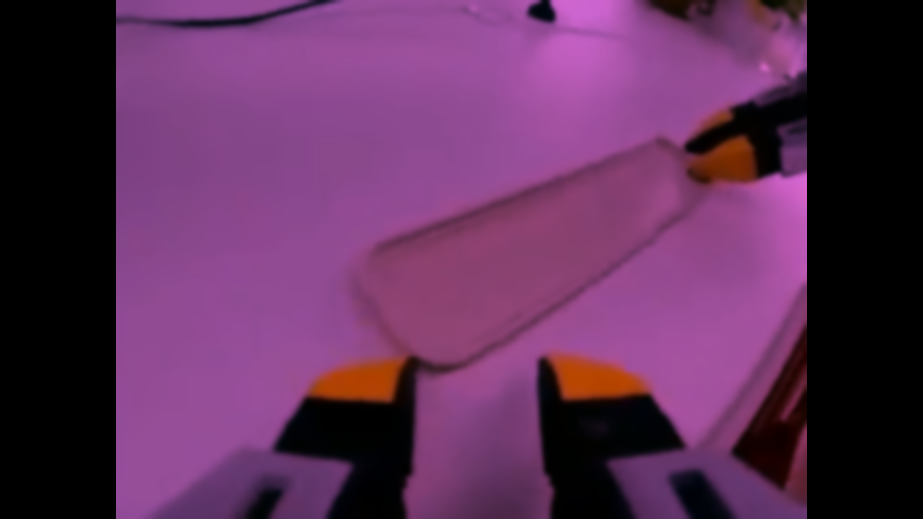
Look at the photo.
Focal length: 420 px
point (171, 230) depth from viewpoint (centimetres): 14
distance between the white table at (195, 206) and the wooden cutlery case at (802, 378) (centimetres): 30
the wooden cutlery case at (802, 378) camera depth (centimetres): 15
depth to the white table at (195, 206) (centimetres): 15
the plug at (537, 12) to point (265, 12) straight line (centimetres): 30
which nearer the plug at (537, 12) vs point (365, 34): point (365, 34)
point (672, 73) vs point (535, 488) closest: point (535, 488)
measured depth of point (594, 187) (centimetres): 22
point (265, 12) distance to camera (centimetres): 27
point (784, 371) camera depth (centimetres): 15
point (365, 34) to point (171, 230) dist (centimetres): 24
